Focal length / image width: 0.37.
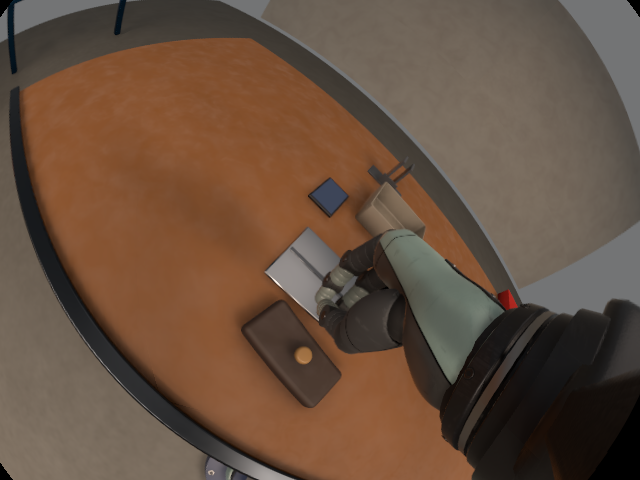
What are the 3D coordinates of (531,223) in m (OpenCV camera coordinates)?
(4.458, -0.348, 3.529)

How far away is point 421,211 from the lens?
26.77 inches

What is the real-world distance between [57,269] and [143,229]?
13.4cm

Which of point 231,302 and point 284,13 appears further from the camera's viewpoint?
point 284,13

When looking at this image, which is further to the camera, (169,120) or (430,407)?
(430,407)

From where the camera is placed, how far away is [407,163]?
3.08m

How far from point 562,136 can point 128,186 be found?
5389mm

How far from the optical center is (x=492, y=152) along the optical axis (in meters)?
3.33

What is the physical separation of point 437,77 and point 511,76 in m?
1.40

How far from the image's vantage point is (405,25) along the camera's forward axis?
2.72 meters

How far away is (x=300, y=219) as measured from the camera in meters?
0.40

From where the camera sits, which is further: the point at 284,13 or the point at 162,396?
the point at 284,13

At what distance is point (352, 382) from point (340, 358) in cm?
4.5

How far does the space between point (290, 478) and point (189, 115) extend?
614 mm

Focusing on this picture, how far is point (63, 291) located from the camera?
0.15 m

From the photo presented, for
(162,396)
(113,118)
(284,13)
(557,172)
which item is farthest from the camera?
(284,13)

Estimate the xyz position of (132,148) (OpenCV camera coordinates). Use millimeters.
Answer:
(-305, -149, 276)

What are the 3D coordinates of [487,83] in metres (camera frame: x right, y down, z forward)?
(2.878, -2.689, 2.668)

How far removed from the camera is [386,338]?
92mm

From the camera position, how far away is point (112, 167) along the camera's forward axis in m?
0.25

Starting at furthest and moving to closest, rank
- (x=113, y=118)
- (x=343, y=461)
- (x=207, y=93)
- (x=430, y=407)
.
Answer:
(x=207, y=93) > (x=430, y=407) > (x=113, y=118) > (x=343, y=461)

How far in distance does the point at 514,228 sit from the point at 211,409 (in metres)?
5.63

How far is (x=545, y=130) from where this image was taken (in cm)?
247.0
